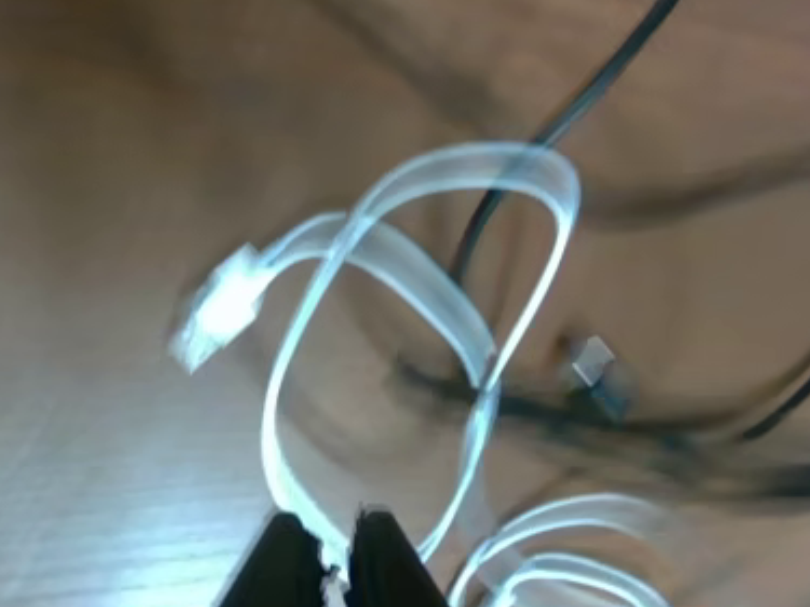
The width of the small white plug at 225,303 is 1.7 cm.
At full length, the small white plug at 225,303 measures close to 3.7 cm.
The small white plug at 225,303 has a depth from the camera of 20.8 cm.
